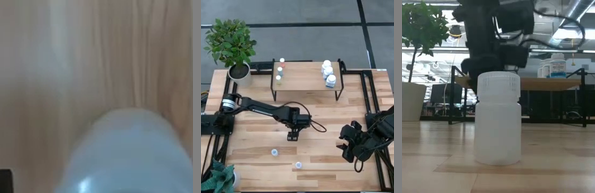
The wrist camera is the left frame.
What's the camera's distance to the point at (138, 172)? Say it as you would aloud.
seven centimetres

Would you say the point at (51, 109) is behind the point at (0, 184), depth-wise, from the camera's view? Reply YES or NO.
YES

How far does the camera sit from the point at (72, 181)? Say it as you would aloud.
eight centimetres

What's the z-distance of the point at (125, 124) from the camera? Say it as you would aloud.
twelve centimetres

